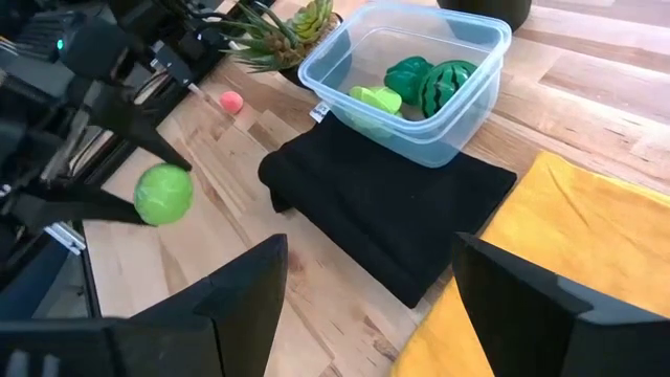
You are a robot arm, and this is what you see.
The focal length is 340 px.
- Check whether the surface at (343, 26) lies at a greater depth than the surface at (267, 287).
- Yes.
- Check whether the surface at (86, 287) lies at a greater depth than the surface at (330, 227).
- Yes.
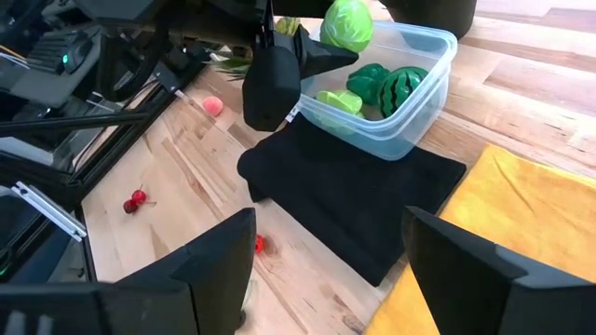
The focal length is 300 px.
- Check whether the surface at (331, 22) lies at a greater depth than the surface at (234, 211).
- No.
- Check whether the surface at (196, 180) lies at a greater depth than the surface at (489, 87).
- Yes.
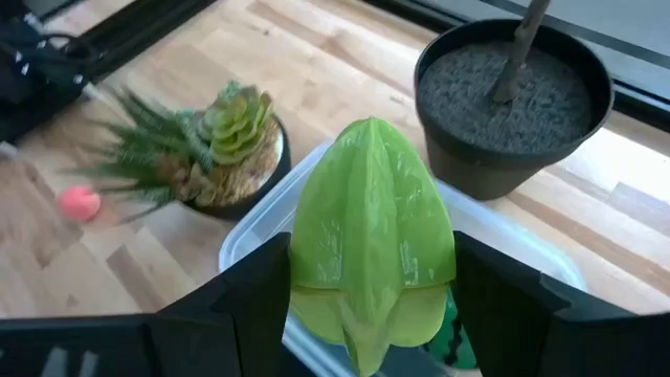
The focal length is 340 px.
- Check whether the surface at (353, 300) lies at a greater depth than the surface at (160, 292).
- No.
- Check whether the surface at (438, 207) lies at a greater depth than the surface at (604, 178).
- No.
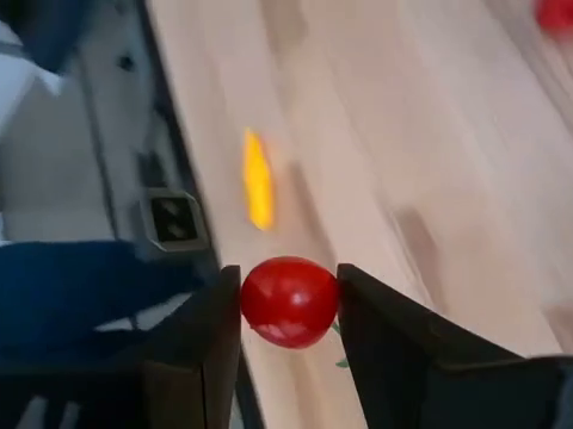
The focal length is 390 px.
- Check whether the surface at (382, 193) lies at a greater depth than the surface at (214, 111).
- No.
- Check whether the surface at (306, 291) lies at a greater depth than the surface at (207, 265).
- No.
